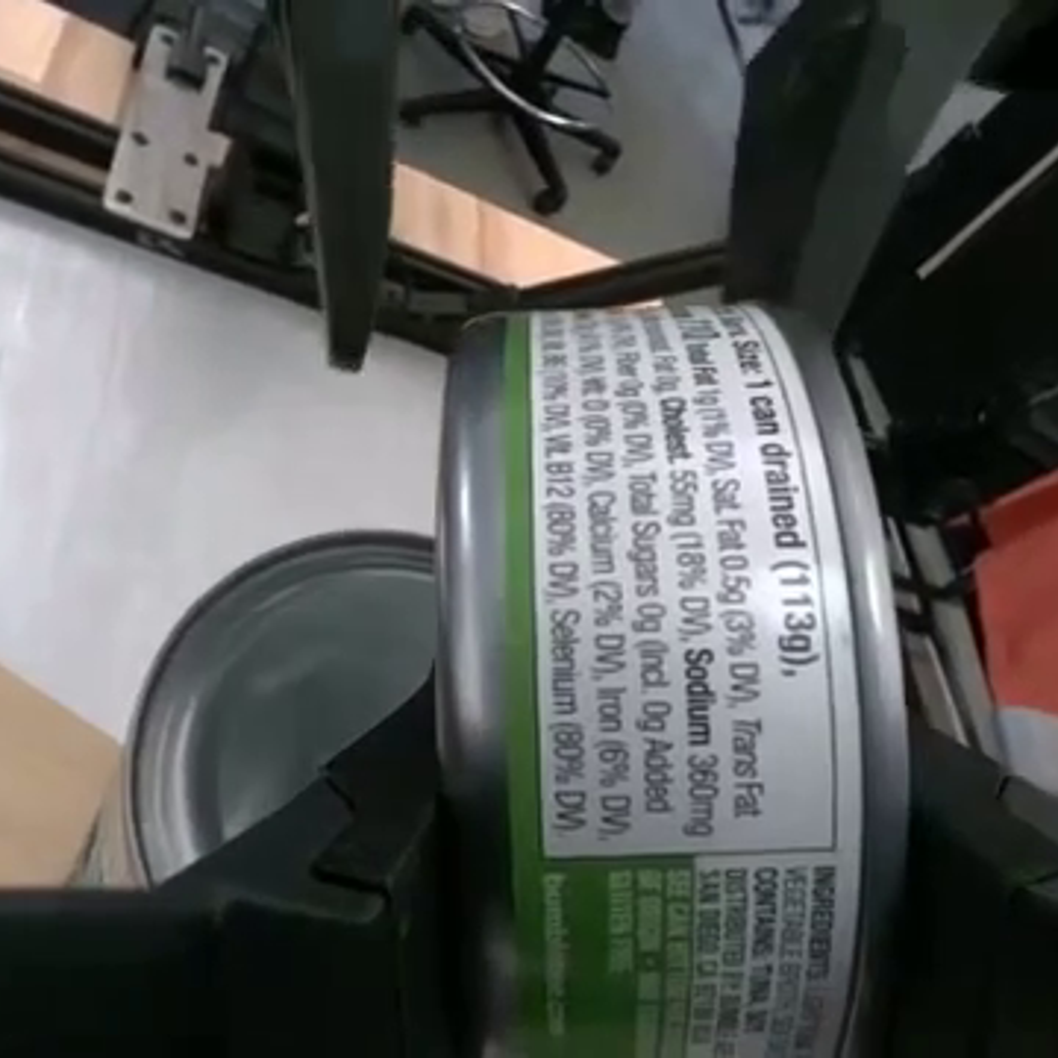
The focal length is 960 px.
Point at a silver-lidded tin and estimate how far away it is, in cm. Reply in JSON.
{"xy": [677, 718], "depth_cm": 6.8}
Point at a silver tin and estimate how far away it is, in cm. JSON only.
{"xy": [474, 495], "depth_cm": 7.7}
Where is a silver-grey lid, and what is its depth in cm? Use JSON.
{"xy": [304, 645], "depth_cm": 13.0}
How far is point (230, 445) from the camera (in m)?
0.522
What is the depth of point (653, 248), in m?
2.478
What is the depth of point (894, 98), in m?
0.119
